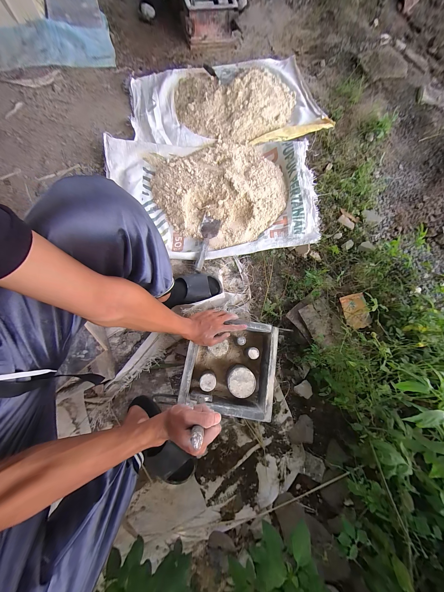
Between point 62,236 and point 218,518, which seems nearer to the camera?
point 62,236

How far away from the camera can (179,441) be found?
0.980 feet

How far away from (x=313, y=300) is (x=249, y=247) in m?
0.294

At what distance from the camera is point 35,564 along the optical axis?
0.260 m

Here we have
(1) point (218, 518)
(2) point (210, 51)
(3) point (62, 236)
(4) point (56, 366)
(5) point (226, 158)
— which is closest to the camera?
(3) point (62, 236)

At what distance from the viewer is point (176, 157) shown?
76.5 centimetres

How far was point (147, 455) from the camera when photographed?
0.497 m

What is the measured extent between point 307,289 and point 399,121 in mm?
931

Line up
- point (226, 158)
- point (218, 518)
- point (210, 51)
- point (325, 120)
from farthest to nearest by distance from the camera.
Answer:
point (210, 51) > point (325, 120) > point (226, 158) > point (218, 518)

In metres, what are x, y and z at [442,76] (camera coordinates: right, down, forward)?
(1.541, -1.532, 1.329)

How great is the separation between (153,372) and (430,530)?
67.9cm

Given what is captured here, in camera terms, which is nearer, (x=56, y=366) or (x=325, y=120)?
(x=56, y=366)

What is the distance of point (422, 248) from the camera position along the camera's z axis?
0.715 metres

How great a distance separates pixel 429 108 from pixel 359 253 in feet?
2.775

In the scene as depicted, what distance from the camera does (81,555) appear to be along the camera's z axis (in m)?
0.280

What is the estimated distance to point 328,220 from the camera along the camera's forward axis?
766mm

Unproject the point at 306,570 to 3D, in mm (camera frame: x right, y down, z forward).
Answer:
(153, 494, 343)

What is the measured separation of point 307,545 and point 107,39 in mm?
1839

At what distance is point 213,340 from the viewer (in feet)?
1.625

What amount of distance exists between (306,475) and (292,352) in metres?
0.337

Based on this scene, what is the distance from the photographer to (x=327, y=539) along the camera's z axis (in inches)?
18.99

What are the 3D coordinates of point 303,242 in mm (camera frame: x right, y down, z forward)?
(297, -193, 693)

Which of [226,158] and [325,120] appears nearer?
[226,158]
